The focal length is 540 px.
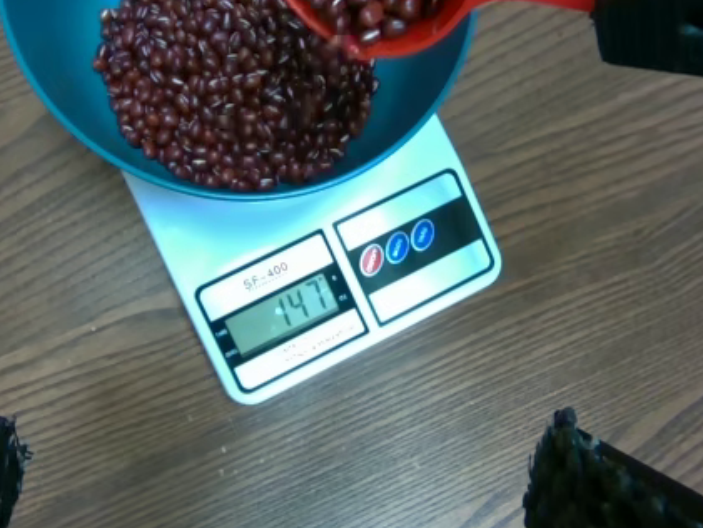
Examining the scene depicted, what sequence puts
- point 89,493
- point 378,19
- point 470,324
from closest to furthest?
point 378,19, point 89,493, point 470,324

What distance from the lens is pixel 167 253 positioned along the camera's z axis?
0.802 ft

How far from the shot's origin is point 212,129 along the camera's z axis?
0.708 feet

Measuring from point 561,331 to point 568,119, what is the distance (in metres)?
0.12

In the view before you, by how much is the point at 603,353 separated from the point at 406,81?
7.25 inches

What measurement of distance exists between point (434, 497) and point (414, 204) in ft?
0.49

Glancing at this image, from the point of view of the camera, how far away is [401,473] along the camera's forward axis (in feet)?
0.92

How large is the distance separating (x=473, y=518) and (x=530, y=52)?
0.25 metres

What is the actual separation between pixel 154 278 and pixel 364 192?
11.3 centimetres

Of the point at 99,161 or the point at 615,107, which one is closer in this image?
the point at 99,161

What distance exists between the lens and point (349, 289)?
26.5 centimetres

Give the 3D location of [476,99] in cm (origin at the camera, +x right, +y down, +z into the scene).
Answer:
(6.8, -9.1, 30.8)

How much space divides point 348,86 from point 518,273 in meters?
0.14

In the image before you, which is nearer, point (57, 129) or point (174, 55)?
point (174, 55)

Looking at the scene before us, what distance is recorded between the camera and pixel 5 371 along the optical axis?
245 mm

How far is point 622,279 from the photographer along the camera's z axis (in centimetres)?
31.5

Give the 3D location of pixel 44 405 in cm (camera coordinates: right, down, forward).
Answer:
(-14.9, 6.9, 24.7)

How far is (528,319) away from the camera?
301mm

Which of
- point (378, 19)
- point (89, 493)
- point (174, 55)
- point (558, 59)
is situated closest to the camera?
point (378, 19)

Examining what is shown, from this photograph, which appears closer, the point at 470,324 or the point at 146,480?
the point at 146,480

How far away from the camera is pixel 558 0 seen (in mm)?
125

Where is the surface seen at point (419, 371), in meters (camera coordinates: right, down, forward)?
(0.034, 0.055, 0.287)

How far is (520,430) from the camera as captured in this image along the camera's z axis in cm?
29.5
